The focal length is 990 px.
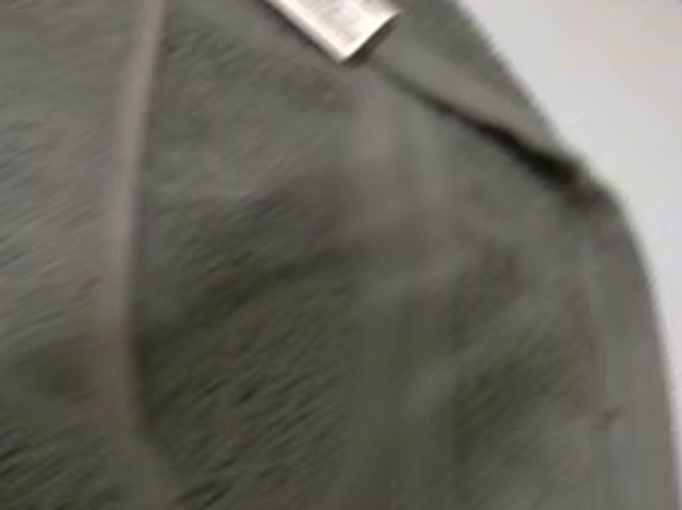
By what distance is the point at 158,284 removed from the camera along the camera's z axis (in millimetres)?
224

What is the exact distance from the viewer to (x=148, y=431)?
0.662 feet

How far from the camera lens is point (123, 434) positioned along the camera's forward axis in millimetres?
197

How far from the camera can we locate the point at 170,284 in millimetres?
225

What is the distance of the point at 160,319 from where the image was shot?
0.219 meters

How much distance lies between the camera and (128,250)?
0.738 feet

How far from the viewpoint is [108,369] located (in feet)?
0.670
